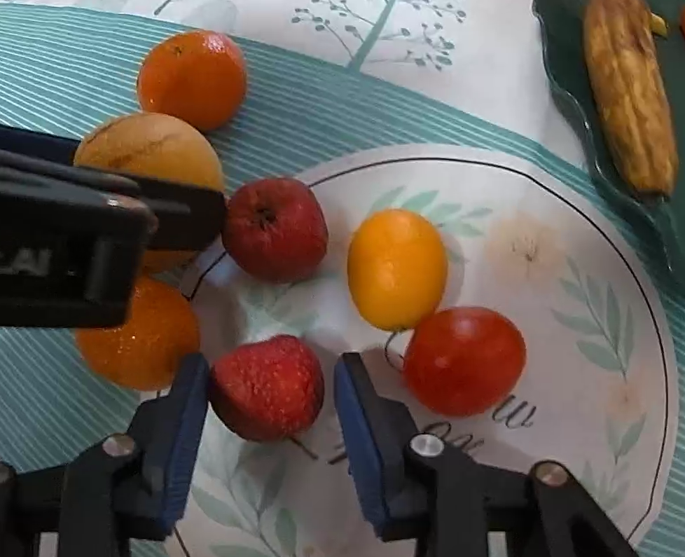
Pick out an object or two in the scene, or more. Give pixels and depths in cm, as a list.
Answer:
- red fruit (268,387): 10.7 cm

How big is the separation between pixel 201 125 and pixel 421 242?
0.313 feet

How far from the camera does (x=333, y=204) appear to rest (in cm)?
15.4

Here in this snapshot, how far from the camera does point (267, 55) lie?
0.18 meters

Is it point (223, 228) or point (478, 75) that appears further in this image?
point (478, 75)

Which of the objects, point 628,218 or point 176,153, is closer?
point 176,153

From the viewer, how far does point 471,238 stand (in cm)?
14.8

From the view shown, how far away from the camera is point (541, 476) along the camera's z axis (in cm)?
7.2

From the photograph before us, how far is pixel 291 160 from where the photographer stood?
16.0 cm

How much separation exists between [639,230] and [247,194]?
6.14 inches

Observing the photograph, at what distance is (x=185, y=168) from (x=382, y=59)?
11.0 cm

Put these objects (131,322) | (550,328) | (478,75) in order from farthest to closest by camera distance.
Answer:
(478,75)
(550,328)
(131,322)

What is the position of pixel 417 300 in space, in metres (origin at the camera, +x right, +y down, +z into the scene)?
(0.021, 0.006, 0.118)

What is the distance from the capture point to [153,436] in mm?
78

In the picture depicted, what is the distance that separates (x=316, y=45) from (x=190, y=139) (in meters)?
0.10

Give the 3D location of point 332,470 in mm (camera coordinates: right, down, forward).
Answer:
(-1, 61, 128)

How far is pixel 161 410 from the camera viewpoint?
8.7cm

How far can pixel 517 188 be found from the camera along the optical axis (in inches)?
6.02
